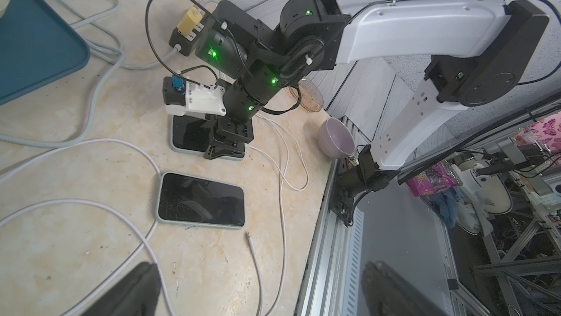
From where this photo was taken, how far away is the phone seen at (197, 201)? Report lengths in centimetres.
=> Looks like 35.5 cm.
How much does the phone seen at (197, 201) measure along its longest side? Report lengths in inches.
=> Roughly 5.7 in at its longest.
